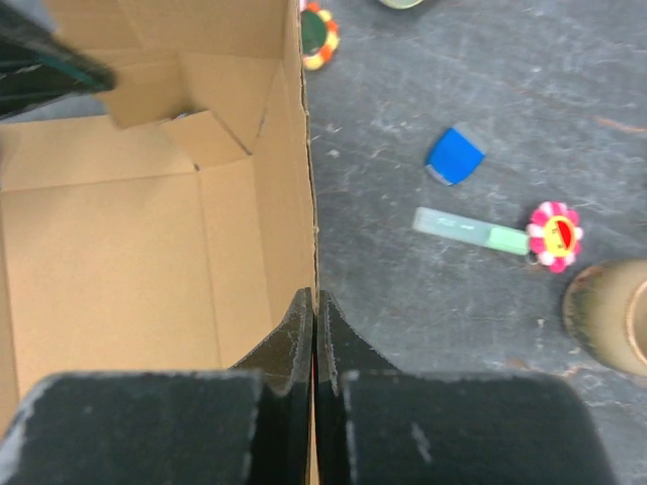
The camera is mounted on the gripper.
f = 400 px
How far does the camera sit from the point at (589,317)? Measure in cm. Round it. 33
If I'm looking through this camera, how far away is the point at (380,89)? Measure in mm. 386
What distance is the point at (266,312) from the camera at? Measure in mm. 365
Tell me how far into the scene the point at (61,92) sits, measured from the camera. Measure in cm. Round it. 23
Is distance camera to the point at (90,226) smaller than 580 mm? Yep.
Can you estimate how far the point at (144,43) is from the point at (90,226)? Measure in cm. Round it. 20
